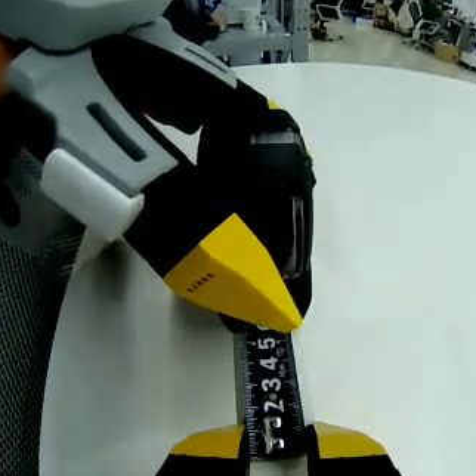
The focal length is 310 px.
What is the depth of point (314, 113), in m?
0.292
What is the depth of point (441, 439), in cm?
11.7
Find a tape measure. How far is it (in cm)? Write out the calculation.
Pixel: (265, 365)
Edge pixels: (238, 396), (298, 387)
Size in the image = √((298 − 238)² + (396 − 387)²) = 61 px
True size ≈ 2.5 cm
Distance = focal length × true size / size in the image = 310 × 2.5 / 61 = 12.7 cm
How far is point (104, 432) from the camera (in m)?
0.123
